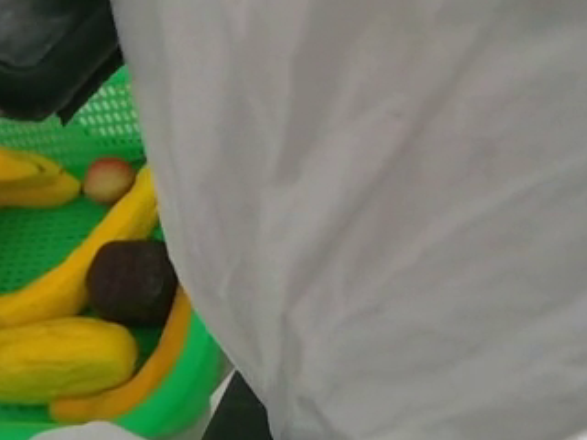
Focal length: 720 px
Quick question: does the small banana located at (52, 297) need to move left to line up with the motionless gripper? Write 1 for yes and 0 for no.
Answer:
0
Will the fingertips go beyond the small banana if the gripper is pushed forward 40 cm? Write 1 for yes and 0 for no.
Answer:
1
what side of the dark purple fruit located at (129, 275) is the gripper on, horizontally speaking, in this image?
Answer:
right
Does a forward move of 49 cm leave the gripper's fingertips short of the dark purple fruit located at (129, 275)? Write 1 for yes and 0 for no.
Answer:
0
